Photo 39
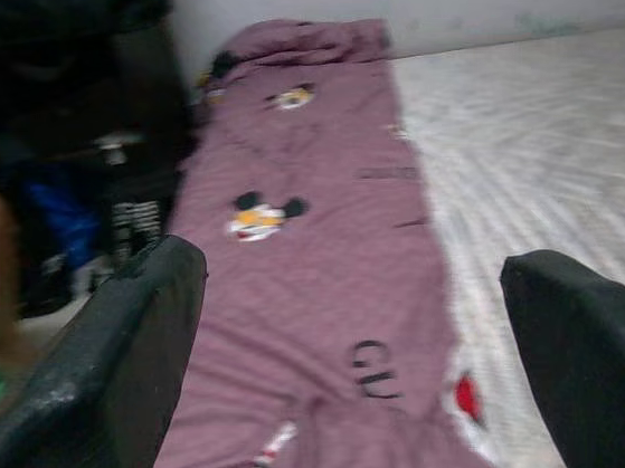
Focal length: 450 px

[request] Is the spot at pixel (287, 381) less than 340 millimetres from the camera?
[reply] no
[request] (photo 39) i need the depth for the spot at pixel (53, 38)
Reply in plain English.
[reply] That's 901 millimetres.
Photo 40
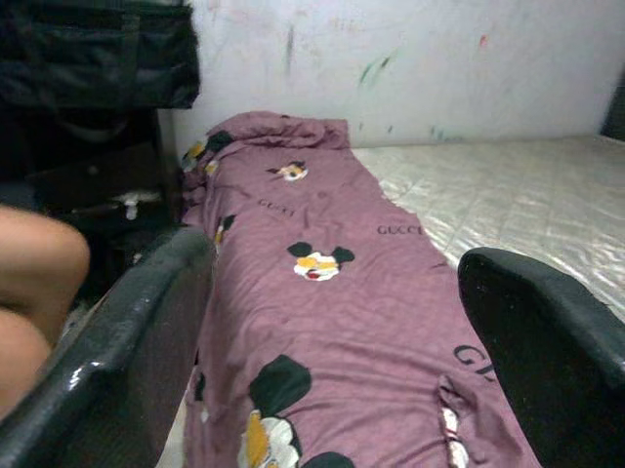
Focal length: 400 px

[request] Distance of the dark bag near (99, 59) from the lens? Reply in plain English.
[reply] I'd say 830 millimetres.
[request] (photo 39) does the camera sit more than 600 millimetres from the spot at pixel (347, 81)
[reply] yes
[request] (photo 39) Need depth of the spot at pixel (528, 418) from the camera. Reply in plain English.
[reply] I'd say 442 millimetres.
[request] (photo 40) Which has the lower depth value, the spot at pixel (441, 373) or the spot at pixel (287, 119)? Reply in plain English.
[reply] That would be the spot at pixel (441, 373).
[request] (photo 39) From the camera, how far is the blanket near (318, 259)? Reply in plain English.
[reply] Roughly 650 millimetres from the viewpoint.
